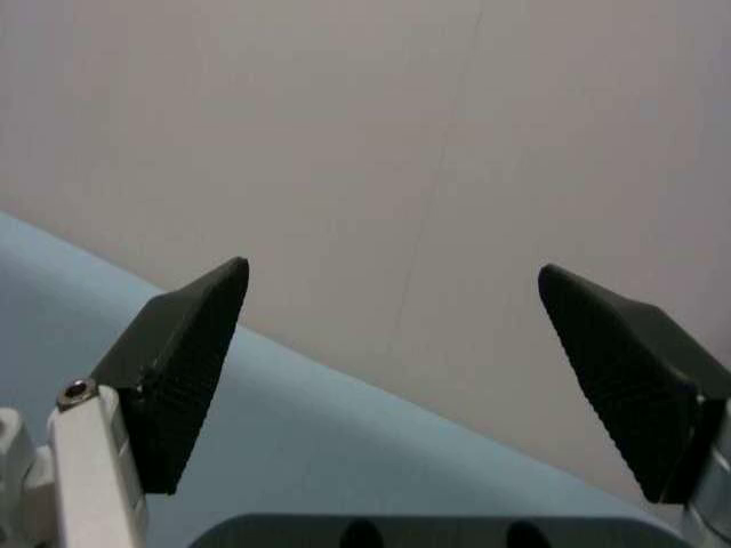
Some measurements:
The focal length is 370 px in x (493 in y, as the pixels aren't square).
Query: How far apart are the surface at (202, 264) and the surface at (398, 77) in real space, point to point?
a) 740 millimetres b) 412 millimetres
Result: b) 412 millimetres
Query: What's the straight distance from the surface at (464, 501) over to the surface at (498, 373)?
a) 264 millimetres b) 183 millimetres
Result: b) 183 millimetres
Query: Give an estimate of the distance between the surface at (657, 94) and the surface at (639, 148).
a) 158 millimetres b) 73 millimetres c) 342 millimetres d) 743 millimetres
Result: b) 73 millimetres
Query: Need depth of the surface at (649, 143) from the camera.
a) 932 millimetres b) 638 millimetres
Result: b) 638 millimetres
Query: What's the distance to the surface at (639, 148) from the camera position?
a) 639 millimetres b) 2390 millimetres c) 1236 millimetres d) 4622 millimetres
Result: a) 639 millimetres
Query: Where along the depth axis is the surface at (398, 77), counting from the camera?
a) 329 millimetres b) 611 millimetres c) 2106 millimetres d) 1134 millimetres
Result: b) 611 millimetres
